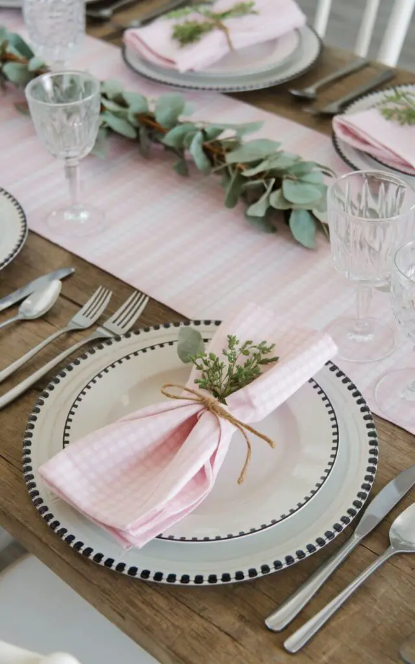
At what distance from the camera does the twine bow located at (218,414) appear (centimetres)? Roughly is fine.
92 cm.
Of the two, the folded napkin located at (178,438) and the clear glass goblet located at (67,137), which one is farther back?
The clear glass goblet.
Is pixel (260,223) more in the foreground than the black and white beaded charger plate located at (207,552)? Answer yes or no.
No.
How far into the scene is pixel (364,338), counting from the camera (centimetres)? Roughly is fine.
109 cm.
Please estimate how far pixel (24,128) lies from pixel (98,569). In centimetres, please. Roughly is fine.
72 cm.
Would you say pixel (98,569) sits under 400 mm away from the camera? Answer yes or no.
No.
